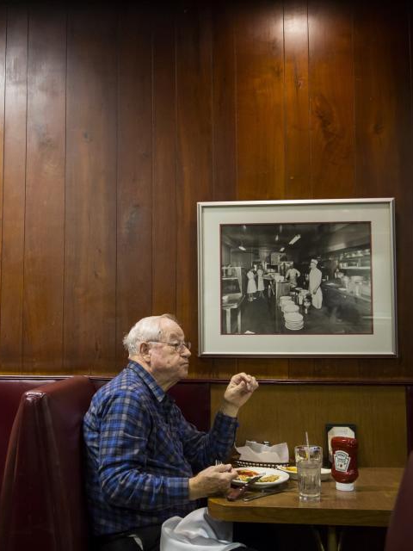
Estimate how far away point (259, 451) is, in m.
2.604
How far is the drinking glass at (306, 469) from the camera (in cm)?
204.5
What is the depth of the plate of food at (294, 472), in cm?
234.2
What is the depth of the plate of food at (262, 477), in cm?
219.9
